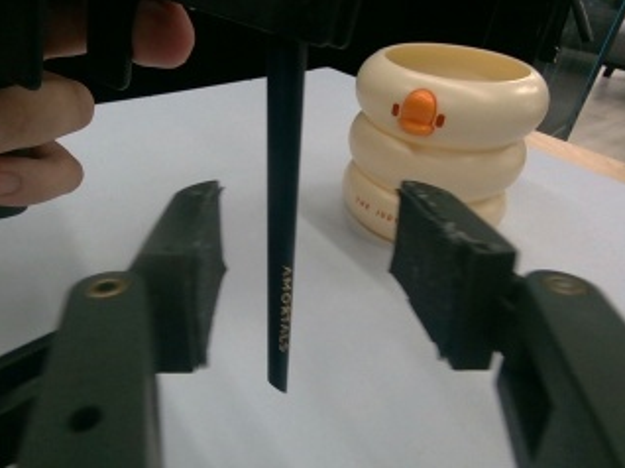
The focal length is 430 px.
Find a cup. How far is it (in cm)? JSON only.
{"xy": [445, 138], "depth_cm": 21.0}
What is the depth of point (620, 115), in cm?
253.6
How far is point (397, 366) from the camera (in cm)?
19.0
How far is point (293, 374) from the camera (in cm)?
18.5
